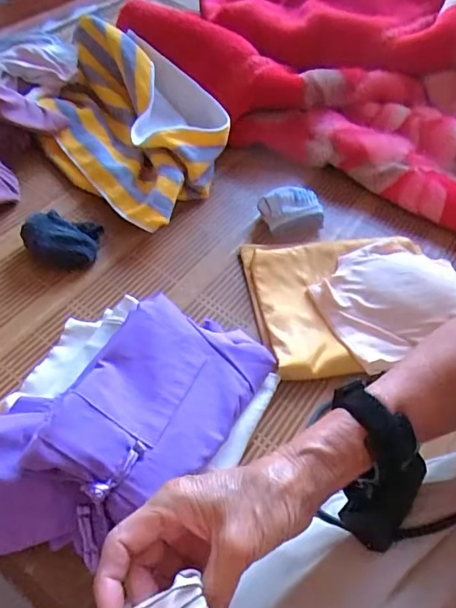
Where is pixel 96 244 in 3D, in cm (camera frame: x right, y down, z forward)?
(-16.0, -7.3, 56.4)

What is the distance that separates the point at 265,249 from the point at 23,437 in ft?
1.132

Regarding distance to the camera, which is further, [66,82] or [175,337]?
[66,82]

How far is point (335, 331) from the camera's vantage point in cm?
52.4

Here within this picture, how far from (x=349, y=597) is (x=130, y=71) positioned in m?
0.703

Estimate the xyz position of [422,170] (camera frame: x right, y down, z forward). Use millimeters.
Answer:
(274, -189, 658)

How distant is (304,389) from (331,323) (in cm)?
8.4

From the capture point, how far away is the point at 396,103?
2.375 feet

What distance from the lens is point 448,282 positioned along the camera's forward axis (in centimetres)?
52.9

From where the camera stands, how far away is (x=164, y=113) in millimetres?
709

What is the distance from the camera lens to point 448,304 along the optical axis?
0.511 metres

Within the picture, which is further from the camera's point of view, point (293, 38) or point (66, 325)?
point (293, 38)

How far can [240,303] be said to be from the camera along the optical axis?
22.00 inches

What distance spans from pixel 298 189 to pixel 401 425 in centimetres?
38.7

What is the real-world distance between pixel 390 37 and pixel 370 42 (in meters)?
0.076

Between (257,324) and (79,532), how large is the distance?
27.5 centimetres

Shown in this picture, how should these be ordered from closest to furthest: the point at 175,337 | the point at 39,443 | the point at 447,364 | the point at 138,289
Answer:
the point at 447,364, the point at 39,443, the point at 175,337, the point at 138,289

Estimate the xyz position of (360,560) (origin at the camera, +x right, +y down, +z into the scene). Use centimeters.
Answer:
(8.8, 17.0, 31.2)

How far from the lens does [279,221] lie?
23.46 inches

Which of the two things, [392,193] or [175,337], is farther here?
[392,193]

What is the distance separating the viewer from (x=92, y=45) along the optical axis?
0.725 m

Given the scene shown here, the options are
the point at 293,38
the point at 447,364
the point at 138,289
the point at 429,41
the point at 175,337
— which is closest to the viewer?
the point at 447,364

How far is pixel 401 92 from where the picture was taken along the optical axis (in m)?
0.725
